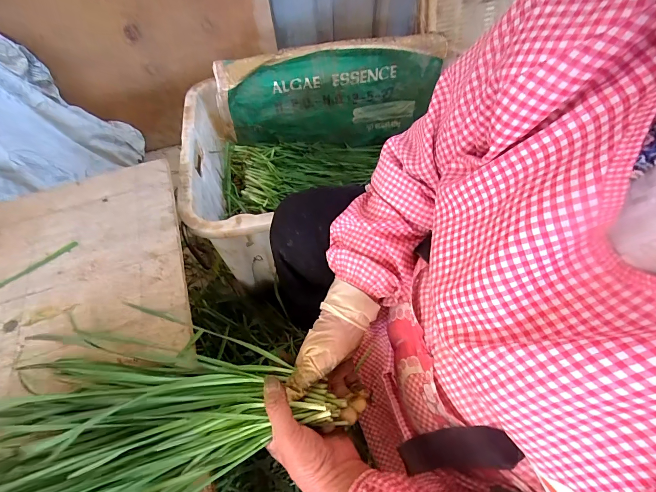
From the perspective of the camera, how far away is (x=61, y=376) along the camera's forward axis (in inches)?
15.53

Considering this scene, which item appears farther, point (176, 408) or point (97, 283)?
point (97, 283)

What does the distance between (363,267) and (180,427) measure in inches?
9.20

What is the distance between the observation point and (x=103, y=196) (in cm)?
54.9

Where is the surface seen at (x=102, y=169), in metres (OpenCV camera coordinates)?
(-0.657, -0.224, 0.995)

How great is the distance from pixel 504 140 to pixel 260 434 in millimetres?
314

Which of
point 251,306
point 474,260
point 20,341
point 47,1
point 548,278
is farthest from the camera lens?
point 47,1

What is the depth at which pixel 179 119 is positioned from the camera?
1.156 m

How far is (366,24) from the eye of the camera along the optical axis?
4.172 ft

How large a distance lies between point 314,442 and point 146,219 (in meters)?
0.409

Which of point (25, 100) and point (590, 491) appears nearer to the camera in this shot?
point (590, 491)

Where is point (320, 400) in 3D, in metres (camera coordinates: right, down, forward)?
(-0.007, 0.154, 0.339)

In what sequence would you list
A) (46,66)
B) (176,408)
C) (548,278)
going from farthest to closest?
(46,66) → (176,408) → (548,278)

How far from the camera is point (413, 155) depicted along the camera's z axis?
0.352 meters

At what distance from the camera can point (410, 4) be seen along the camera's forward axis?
45.28 inches

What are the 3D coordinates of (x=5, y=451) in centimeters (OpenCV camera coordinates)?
(-32.8, 21.0, 34.8)

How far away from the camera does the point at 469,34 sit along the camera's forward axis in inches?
30.97

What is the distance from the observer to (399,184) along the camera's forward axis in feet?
1.190

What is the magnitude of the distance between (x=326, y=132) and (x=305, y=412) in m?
0.774

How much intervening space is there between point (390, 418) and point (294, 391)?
227mm

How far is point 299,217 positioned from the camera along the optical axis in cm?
44.0

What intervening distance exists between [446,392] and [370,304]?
0.371 ft

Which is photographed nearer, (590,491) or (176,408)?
(590,491)
